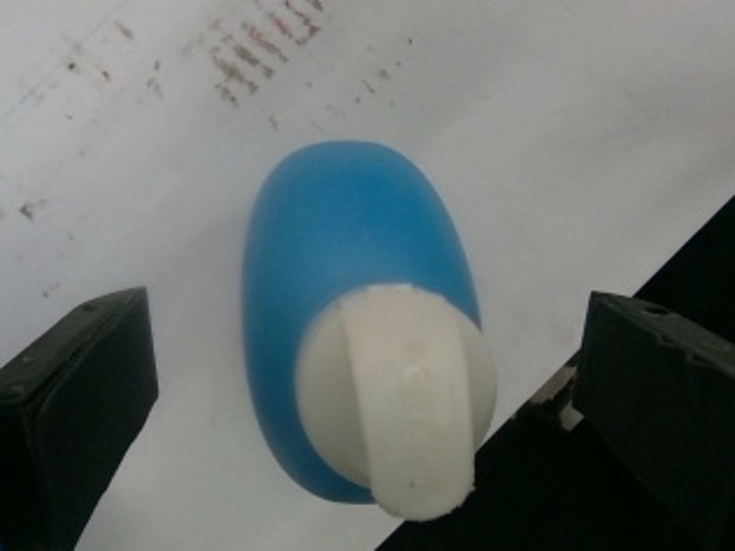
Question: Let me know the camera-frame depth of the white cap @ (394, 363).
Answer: ~2.9 inches

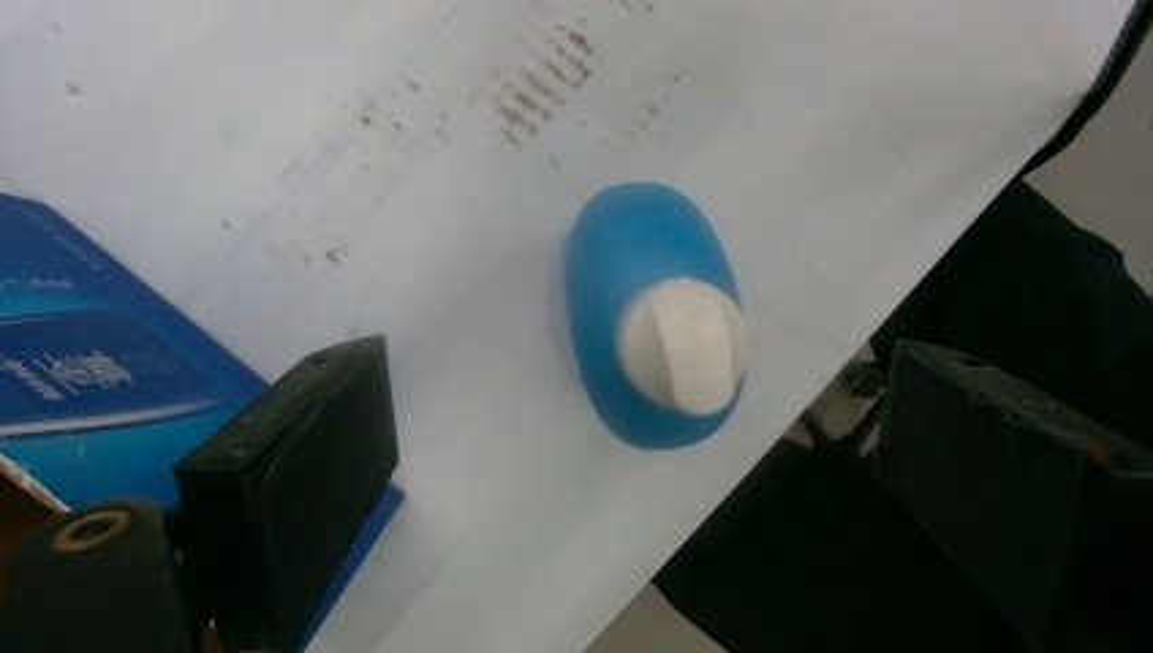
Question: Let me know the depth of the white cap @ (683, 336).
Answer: ~5.6 inches

